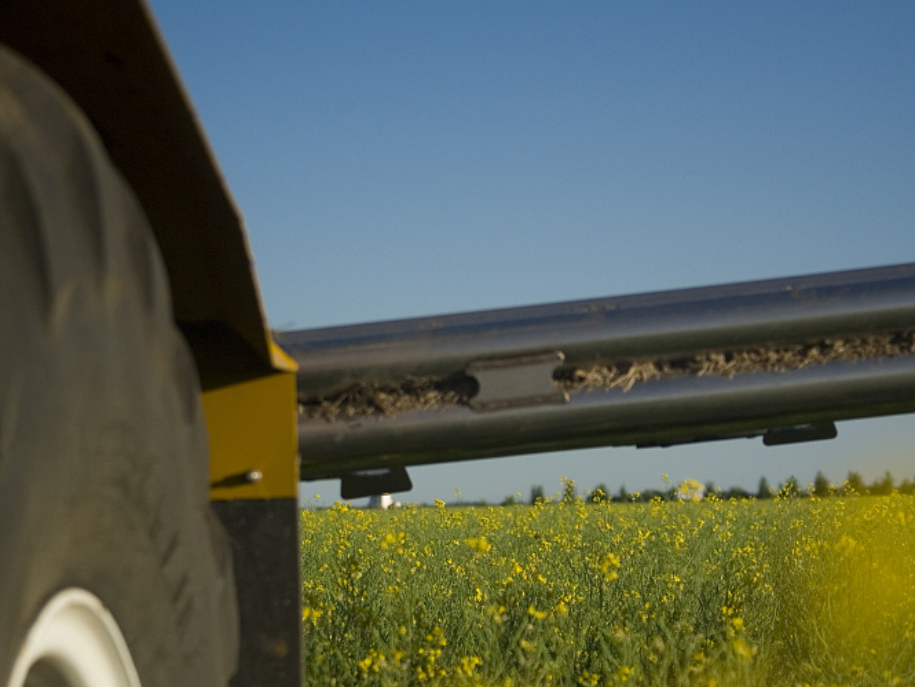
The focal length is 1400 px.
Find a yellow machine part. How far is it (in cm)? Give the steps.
Pixel: (255, 435)
Edges: (244, 499), (271, 346)
Apparent size = sqrt((271 - 244)^2 + (499 - 346)^2) = 155 px
Actual size ≈ 38.2 cm
Depth = focal length * actual size / apparent size = 1400 * 38.2 / 155 = 345.0 cm
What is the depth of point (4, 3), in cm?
244.0
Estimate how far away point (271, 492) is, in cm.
345.5
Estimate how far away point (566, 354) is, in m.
4.080
